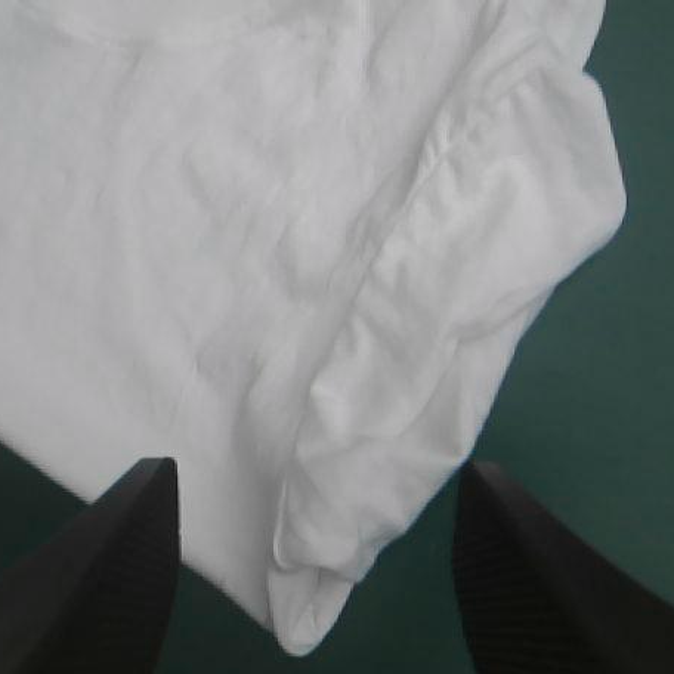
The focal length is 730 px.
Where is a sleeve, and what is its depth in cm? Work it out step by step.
Position in the image: (515, 195)
Opposite edges: (273, 555), (587, 77)
Size in pixels = sqrt((587 - 273)^2 + (555 - 77)^2) = 572 px
True size: about 19.7 cm
Depth = focal length * true size / size in pixels = 730 * 19.7 / 572 = 25.1 cm
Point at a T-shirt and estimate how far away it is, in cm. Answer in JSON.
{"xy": [249, 240], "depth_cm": 28.4}
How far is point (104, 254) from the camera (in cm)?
29.3
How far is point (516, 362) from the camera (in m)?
0.267
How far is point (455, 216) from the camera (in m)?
0.256
